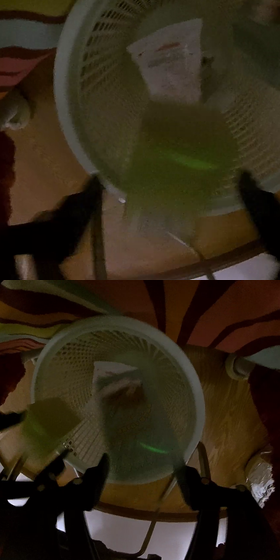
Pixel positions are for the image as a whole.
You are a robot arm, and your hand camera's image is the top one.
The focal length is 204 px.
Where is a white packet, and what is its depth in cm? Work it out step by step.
Pixel: (169, 62)
Endpoints: (133, 60), (201, 60)
Size in the image = 201 - 133 = 68 px
True size ~ 7.8 cm
Depth = focal length * true size / size in the image = 204 * 7.8 / 68 = 23.4 cm
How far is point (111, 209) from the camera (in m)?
0.512
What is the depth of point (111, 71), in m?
0.178
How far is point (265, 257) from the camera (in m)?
0.643
